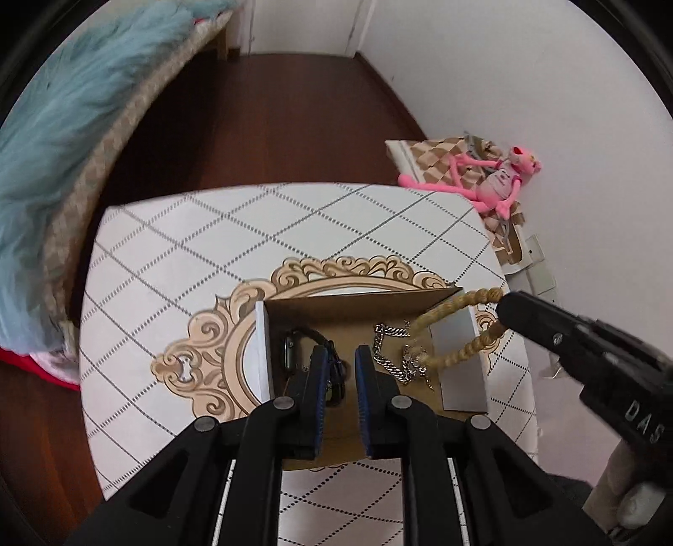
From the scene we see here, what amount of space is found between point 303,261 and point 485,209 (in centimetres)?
67.5

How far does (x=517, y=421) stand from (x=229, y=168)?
1.10 meters

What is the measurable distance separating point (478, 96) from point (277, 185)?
922 mm

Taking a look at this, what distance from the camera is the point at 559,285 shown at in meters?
0.54

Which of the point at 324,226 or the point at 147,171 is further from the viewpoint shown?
the point at 147,171

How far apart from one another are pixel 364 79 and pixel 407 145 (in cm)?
120.1

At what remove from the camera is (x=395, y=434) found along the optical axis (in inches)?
2.65

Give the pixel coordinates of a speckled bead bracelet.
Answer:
(471,347)

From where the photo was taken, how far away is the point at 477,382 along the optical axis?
19.4cm

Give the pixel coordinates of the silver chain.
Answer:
[391, 332]

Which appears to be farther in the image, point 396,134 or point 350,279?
point 396,134

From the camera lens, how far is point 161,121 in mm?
887

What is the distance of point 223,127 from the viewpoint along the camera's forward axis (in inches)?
37.00

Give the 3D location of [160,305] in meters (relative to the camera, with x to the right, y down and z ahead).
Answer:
(-0.183, 0.021, 0.218)

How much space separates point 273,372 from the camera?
20.8cm

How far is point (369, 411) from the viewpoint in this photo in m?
0.07

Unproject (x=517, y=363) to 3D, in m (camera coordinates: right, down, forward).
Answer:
(0.247, 0.108, 0.281)

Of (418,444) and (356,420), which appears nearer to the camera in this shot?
(418,444)

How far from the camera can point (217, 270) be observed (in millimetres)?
246
